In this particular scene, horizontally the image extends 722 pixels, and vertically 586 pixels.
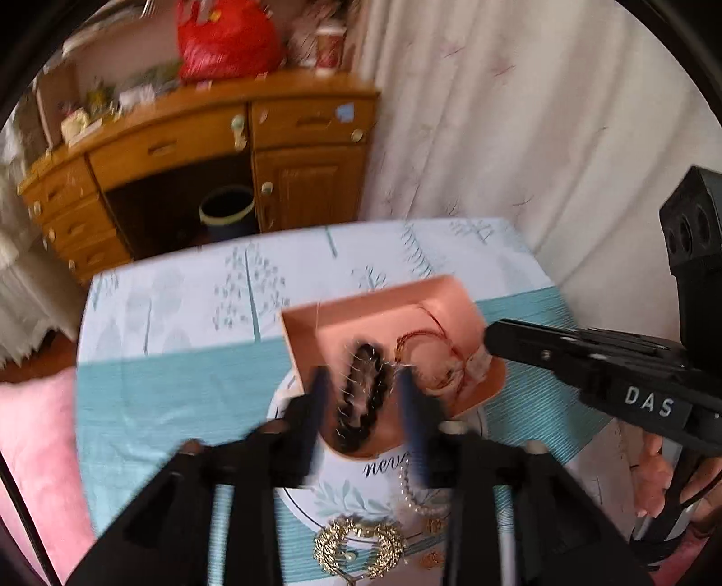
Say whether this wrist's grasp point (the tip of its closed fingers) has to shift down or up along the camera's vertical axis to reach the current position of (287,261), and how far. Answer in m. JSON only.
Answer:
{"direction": "up", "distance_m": 0.085}

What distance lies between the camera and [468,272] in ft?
1.114

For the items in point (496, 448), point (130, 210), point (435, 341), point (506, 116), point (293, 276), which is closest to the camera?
point (496, 448)

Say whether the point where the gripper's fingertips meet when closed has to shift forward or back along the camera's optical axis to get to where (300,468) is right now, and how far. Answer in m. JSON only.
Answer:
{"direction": "back", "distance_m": 0.062}

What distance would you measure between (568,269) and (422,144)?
1.366 feet

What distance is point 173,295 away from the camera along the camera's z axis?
0.260 metres

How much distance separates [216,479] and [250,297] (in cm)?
23.1

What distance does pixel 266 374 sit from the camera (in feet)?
0.774

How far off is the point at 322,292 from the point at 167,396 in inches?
7.62

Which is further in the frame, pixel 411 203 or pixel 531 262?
pixel 411 203

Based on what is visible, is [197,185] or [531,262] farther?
[197,185]

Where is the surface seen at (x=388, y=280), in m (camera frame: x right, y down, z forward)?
(0.033, -0.028, 0.313)

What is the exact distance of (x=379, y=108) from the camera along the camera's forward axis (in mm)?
632

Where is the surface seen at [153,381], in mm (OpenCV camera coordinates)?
(-201, 74, 209)

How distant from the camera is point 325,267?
1.014ft

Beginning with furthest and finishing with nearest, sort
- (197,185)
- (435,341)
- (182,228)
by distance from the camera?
(182,228)
(197,185)
(435,341)

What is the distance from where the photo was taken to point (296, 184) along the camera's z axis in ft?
2.538

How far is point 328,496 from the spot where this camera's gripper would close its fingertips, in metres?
0.136

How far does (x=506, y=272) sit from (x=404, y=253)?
15.3 centimetres

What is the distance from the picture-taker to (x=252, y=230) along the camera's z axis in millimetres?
965

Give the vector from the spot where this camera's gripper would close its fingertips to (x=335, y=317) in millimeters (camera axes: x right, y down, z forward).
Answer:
(-22, -23, 125)

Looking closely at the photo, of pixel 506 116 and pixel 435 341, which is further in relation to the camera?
pixel 506 116

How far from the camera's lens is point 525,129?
336 millimetres

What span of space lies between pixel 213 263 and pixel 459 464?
1.033ft

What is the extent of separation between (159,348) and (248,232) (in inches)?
32.78

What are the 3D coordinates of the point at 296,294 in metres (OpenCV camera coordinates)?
(-0.065, -0.012, 0.286)

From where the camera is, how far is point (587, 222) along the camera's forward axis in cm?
29.6
